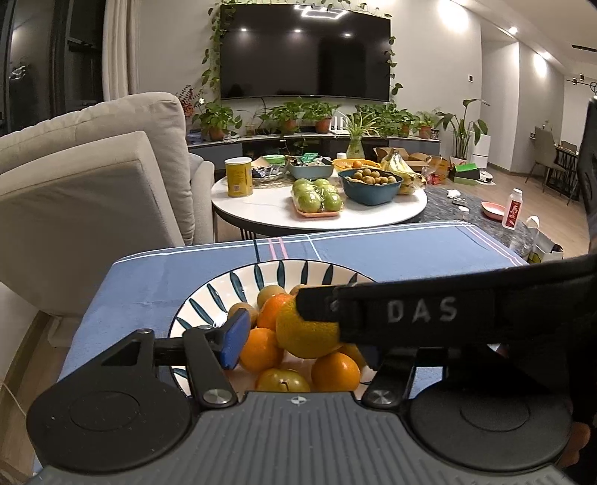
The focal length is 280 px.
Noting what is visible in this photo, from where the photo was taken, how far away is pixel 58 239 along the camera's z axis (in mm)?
375

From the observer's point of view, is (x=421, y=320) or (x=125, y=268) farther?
(x=125, y=268)

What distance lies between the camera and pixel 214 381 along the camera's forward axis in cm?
6.7

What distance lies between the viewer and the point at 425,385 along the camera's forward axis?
0.599 ft

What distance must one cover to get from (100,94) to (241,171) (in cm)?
179.7

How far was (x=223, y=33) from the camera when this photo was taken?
5.956 ft

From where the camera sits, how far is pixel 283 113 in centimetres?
221.4

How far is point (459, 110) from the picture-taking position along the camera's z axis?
2.656 meters

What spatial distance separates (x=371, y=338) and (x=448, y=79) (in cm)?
355.1

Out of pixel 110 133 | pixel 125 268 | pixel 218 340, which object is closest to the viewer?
pixel 218 340

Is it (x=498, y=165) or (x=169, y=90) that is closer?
(x=169, y=90)

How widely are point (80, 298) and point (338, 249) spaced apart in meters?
0.647

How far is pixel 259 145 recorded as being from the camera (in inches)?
88.95

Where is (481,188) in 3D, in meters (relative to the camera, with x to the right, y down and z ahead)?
(1.977, -0.659, 2.503)

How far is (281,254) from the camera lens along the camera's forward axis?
0.352 meters

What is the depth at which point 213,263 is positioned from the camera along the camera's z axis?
0.333 metres

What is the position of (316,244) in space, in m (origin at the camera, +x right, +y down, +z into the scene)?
(0.024, -0.007, 0.375)

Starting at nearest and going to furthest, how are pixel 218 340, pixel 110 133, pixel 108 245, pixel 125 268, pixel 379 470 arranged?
1. pixel 379 470
2. pixel 218 340
3. pixel 125 268
4. pixel 110 133
5. pixel 108 245

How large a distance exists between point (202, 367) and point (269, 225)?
647mm

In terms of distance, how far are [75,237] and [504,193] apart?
3.487 meters

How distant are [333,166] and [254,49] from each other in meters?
1.786

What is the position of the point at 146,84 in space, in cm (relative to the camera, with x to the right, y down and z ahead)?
(-131.8, -143.2, 184.9)

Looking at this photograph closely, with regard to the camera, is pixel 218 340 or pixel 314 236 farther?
pixel 314 236
